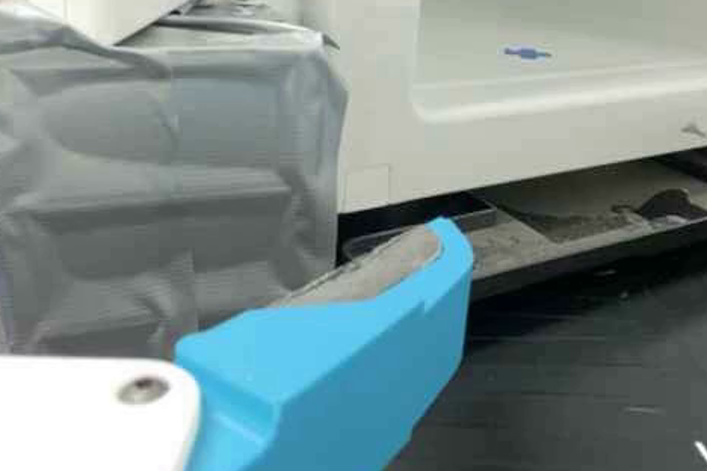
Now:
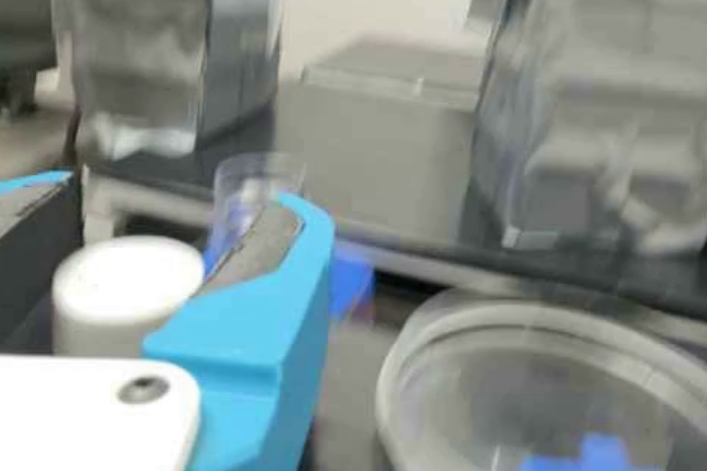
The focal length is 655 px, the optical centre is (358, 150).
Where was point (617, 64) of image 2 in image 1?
[128, 169]
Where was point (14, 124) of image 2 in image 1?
out of view
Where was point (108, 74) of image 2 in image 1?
out of view
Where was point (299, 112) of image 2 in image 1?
out of view
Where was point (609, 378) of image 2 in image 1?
out of view
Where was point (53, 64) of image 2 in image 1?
out of view
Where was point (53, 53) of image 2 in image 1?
out of view
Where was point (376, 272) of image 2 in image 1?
out of view
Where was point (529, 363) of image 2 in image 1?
out of view
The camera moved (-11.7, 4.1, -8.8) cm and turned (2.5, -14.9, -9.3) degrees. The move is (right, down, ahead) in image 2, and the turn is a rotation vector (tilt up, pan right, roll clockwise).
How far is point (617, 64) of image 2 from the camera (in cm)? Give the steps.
In image 1: (128, 169)
Lens distortion: small
Corrected for the turn = (128, 169) rotated by (-2.5, 14.9, 9.3) degrees = (304, 174)
Parallax in x = 304 − 617 = -313 px
Pixels from centre = 304 − 358 = -54 px
Depth = (focal length × move right − pixels from centre × move ahead) / parallax = (655 × (-11.7) − (-54) × (-8.8)) / (-313) = (-7663.5 − 475.2) / (-313) = -8138.7 / (-313) = 26.0 cm
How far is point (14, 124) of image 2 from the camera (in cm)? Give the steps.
In image 1: out of view, so can't triangulate
Depth by eye ≈ 43.7 cm
